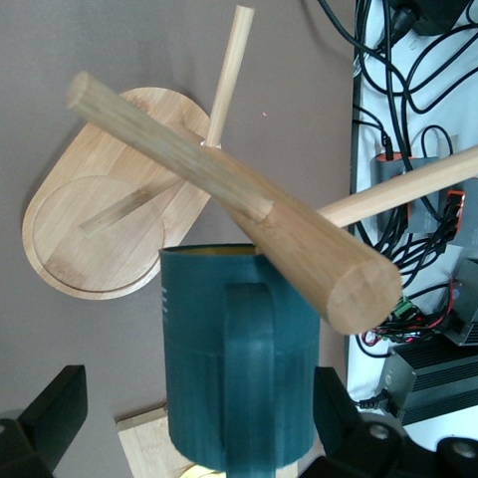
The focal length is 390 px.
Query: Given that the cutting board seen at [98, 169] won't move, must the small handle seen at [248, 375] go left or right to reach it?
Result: left
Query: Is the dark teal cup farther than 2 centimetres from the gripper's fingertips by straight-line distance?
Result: yes
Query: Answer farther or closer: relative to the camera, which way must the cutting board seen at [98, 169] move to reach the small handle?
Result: closer
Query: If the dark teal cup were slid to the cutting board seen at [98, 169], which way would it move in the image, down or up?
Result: up
